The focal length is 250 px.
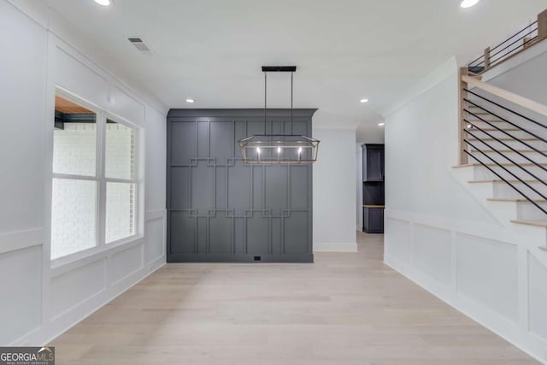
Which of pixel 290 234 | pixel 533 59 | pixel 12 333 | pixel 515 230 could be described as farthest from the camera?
pixel 290 234

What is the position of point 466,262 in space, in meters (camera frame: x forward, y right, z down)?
(2.78, 2.14, 0.89)

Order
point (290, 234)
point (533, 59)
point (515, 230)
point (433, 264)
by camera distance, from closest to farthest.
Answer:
point (515, 230) → point (533, 59) → point (433, 264) → point (290, 234)

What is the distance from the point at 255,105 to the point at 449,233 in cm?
355

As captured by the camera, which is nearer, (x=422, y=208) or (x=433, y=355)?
(x=433, y=355)

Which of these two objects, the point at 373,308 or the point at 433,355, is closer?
the point at 433,355

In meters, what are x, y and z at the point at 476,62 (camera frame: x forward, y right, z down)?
(4.04, 3.27, -1.93)

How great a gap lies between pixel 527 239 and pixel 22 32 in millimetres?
4405

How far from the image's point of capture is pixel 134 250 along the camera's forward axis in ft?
12.0

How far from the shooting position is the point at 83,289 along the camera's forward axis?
2625 millimetres

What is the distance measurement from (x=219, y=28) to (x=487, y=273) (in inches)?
139

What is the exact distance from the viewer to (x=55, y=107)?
2.35m

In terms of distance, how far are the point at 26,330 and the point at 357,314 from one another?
295cm

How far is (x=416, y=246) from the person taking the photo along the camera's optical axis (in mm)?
3717

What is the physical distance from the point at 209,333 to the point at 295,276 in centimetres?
185

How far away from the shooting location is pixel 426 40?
2.53m

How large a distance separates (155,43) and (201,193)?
2.73m

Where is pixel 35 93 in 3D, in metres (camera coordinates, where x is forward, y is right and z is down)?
(2.05, -1.95, -0.73)

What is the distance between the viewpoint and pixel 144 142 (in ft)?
13.0

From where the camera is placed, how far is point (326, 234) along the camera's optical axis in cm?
569

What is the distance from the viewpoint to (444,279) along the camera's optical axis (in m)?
3.11

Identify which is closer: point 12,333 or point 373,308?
point 12,333

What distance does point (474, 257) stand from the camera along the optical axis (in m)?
2.67
